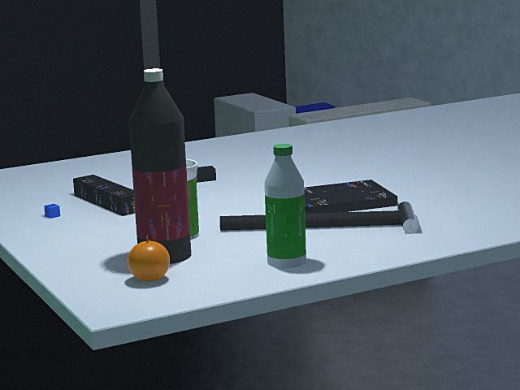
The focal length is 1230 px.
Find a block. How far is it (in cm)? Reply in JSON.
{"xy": [205, 174], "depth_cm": 249.2}
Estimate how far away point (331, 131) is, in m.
2.906
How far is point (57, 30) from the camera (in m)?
4.922
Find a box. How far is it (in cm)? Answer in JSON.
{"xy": [105, 194], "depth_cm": 231.5}
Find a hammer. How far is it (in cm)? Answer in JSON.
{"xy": [334, 219], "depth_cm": 213.9}
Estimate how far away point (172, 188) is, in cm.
196.3
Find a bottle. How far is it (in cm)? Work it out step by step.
Location: (160, 169)
Edges: (152, 69), (164, 246)
Size in the image = √((164 - 152)² + (246 - 69)²) = 177 px
Physical size ≈ 28.6 cm
Depth = focal length × physical size / size in the image = 1230 × 28.6 / 177 = 198.7 cm
